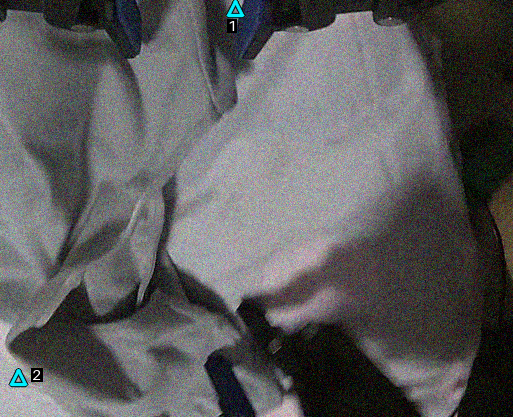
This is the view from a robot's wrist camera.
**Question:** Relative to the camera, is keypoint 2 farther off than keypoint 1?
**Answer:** yes

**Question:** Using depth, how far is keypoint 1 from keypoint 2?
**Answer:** 43.0 centimeters

